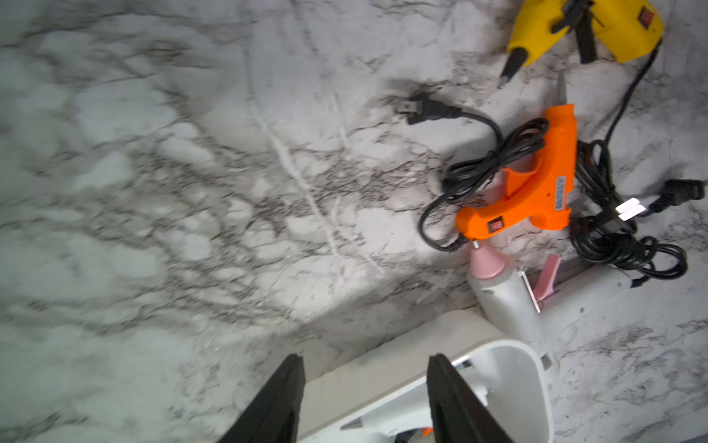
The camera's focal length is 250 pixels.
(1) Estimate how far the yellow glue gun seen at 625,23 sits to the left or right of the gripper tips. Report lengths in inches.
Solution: Just about 8.1 inches to the right.
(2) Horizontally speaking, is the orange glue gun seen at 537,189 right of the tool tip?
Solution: yep
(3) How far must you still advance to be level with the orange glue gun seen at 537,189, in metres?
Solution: Still 0.136 metres.
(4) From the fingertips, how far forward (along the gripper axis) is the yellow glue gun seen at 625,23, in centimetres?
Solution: Roughly 17.6 centimetres.
